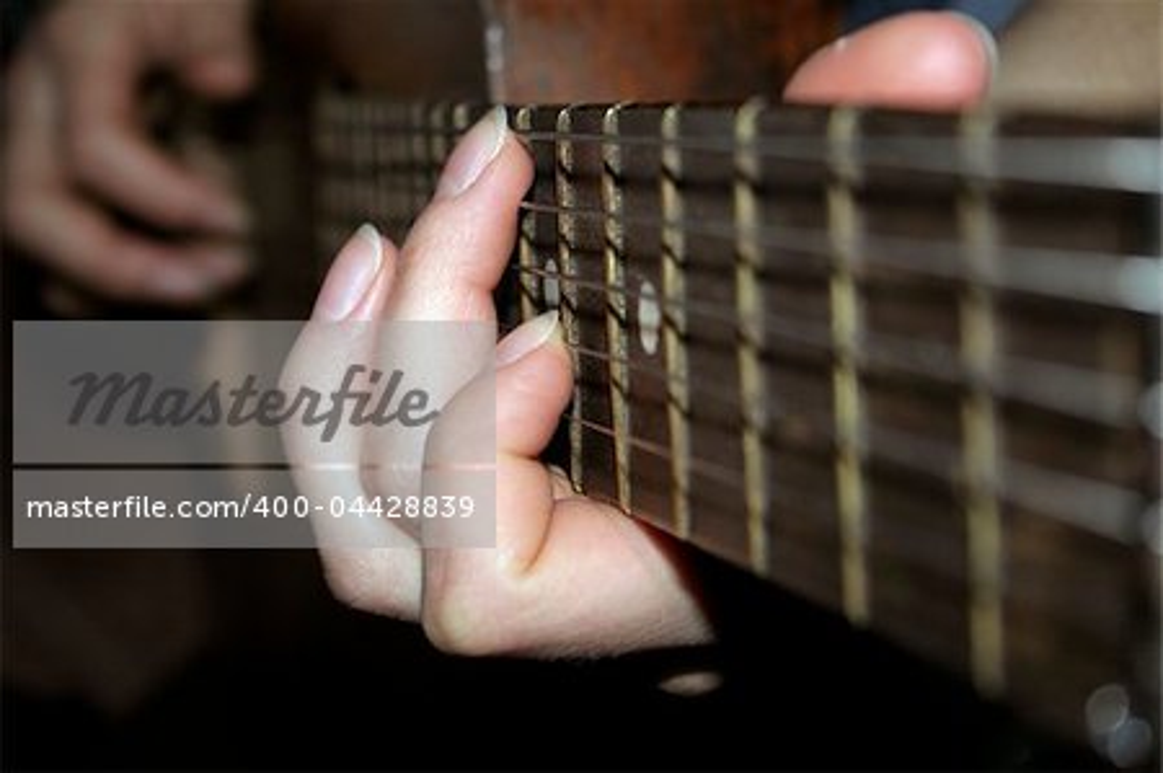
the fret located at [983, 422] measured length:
5 cm
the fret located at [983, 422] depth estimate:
24 cm
